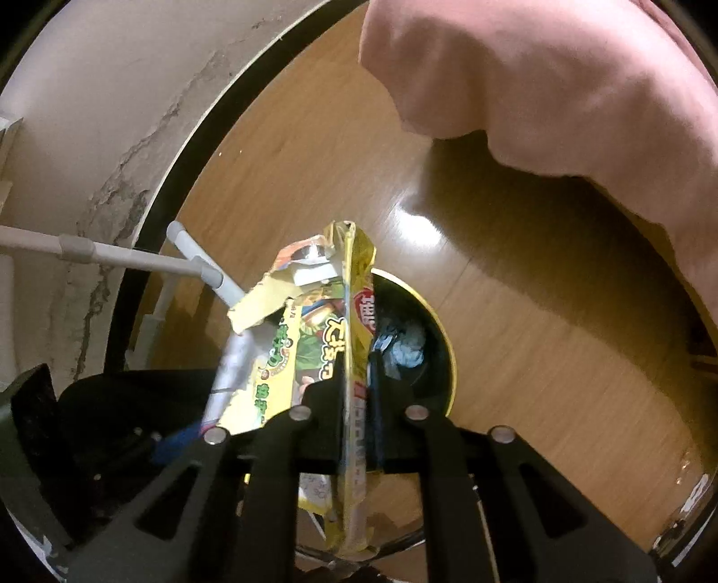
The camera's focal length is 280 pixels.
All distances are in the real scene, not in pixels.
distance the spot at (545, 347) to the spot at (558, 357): 3.2 cm
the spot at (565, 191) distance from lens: 36.0 cm
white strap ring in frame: NO
